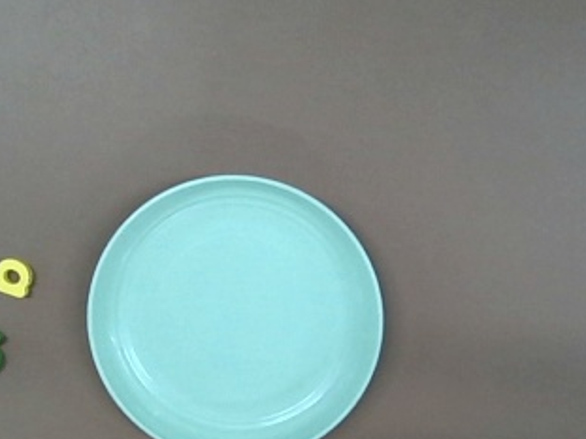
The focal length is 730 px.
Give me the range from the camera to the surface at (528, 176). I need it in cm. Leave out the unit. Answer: 50.0
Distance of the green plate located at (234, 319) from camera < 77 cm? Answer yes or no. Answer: Yes.
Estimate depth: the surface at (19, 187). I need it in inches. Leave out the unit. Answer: 19.7
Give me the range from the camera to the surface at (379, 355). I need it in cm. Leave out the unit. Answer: 51.0
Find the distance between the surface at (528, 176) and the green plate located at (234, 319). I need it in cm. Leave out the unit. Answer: 22.1
